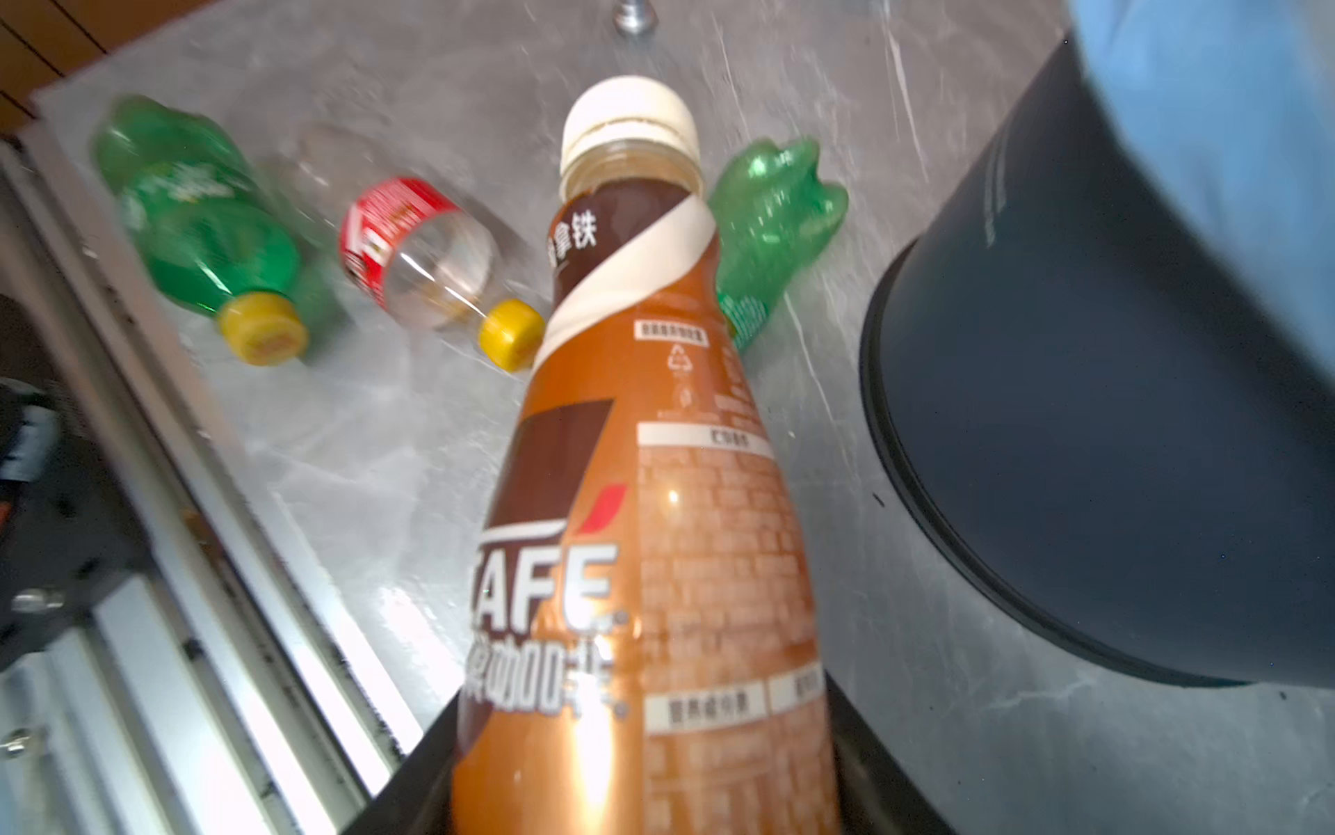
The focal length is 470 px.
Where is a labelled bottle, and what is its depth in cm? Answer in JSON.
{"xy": [414, 250], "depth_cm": 21.2}
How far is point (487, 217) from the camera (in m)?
0.286
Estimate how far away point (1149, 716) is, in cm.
18.7
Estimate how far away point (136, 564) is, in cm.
22.0
